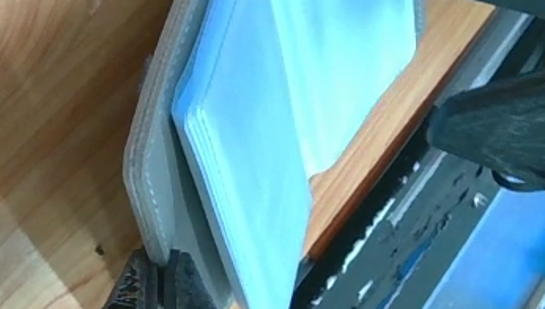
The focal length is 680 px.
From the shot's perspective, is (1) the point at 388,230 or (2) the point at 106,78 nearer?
(2) the point at 106,78

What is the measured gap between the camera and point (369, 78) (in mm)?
225

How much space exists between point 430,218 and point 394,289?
0.041 metres

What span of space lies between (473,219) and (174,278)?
12.96 inches

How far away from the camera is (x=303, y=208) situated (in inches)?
7.65

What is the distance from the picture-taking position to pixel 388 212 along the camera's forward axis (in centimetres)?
31.5

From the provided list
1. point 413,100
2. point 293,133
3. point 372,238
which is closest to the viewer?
point 293,133

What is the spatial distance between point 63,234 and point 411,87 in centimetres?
17.5

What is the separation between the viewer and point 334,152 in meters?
0.220

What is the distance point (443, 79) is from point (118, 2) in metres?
0.209

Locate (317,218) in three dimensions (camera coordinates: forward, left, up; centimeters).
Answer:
(25.7, -1.6, -2.4)

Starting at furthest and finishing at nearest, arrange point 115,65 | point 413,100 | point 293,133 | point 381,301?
1. point 381,301
2. point 413,100
3. point 293,133
4. point 115,65

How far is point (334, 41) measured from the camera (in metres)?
0.197

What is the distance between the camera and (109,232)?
16.5 cm

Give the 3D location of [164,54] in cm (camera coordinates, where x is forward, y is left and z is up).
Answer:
(13.1, 2.1, 1.9)

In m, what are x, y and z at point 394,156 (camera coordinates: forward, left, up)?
(0.316, -0.053, -0.001)

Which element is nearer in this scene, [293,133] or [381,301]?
[293,133]

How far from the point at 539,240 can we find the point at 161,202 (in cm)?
57.3

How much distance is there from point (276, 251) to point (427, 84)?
148 millimetres

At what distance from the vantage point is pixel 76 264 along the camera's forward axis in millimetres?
158

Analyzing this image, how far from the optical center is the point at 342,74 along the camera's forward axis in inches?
8.19

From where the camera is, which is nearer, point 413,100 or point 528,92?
point 528,92

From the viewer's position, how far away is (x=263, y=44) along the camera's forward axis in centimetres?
15.8
